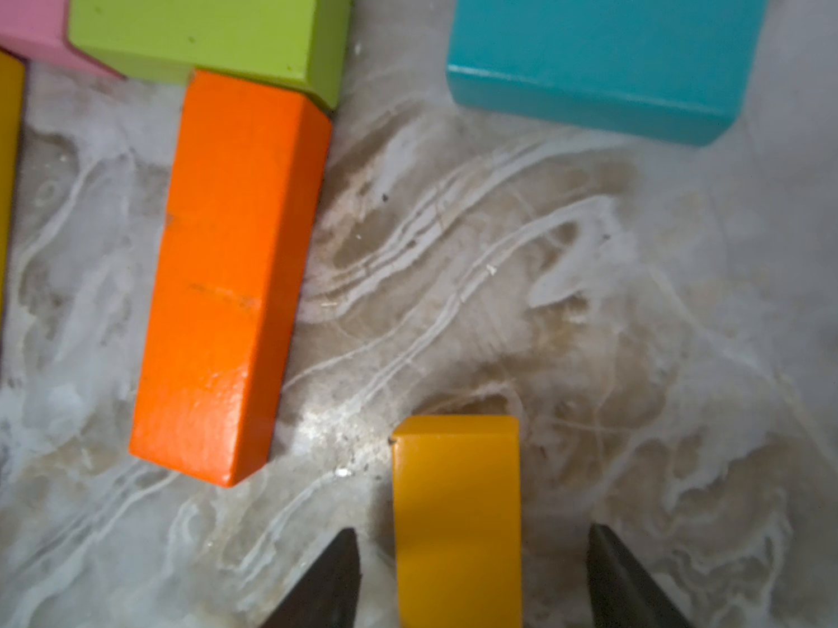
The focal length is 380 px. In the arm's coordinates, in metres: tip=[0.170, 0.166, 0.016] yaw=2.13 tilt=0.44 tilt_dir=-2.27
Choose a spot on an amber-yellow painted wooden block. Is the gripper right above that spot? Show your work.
Amber-yellow painted wooden block: pixel (456, 465)
Spot straight below the gripper: (478, 548)
Error right in the image ≈ -0.002 m
Error up in the image ≈ 0.025 m
Image right, in the arm's axes = (cos(yaw), sin(yaw)) = (cos(2.13), sin(2.13)) = (-0.531, 0.848)
Image up, in the arm's axes = (-sin(yaw), cos(yaw)) = (-0.848, -0.531)
Move = error right × image right + error up × image up = -0.002 × (-0.531, 0.848) + 0.025 × (-0.848, -0.531) = (-0.020, -0.015) m
New position = tip + move = (0.170, 0.166) + (-0.020, -0.015) = (0.150, 0.151) m
Length of the move = √((-0.020)² + (-0.015)²) = 0.025 m
Lined up (within 0.02 m)? 0.025 ≥ 0.02, so no
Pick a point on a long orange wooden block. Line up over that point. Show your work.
Long orange wooden block: pixel (232, 273)
Spot straight below the gripper: (478, 548)
Error right in the image ≈ -0.056 m
Error up in the image ≈ 0.063 m
Image right, in the arm's axes = (cos(yaw), sin(yaw)) = (cos(2.13), sin(2.13)) = (-0.531, 0.848)
Image up, in the arm's axes = (-sin(yaw), cos(yaw)) = (-0.848, -0.531)
Move = error right × image right + error up × image up = -0.056 × (-0.531, 0.848) + 0.063 × (-0.848, -0.531) = (-0.024, -0.081) m
New position = tip + move = (0.170, 0.166) + (-0.024, -0.081) = (0.146, 0.085) m
Length of the move = √((-0.024)² + (-0.081)²) = 0.084 m
Lined up before moving (within 0.02 m)? 0.084 ≥ 0.02, so no
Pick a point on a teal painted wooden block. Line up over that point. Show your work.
Teal painted wooden block: pixel (597, 65)
Spot straight below the gripper: (478, 548)
Error right in the image ≈ 0.025 m
Error up in the image ≈ 0.102 m
Image right, in the arm's axes = (cos(yaw), sin(yaw)) = (cos(2.13), sin(2.13)) = (-0.531, 0.848)
Image up, in the arm's axes = (-sin(yaw), cos(yaw)) = (-0.848, -0.531)
Move = error right × image right + error up × image up = 0.025 × (-0.531, 0.848) + 0.102 × (-0.848, -0.531) = (-0.100, -0.033) m
New position = tip + move = (0.170, 0.166) + (-0.100, -0.033) = (0.070, 0.133) m
Length of the move = √((-0.100)² + (-0.033)²) = 0.105 m
Lined up before moving (within 0.02 m)? 0.105 ≥ 0.02, so no
